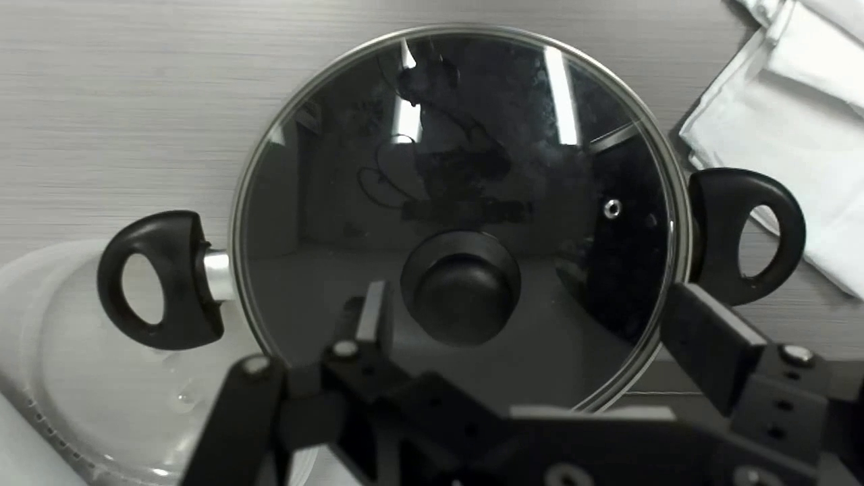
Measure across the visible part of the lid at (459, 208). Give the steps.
Actual size ≈ 22.8 cm
Edges: (251, 162), (686, 260)
Size in pixels = √((686 - 251)² + (260 - 162)²) = 446 px
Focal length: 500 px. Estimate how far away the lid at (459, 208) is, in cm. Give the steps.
Distance = focal length × actual size / size in pixels = 500 × 22.8 / 446 = 25.6 cm
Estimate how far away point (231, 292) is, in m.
0.29
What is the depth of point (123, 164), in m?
0.36
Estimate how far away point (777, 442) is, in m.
0.08
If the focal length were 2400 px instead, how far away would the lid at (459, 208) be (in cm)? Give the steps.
Distance = focal length × actual size / size in pixels = 2400 × 22.8 / 446 = 122.7 cm
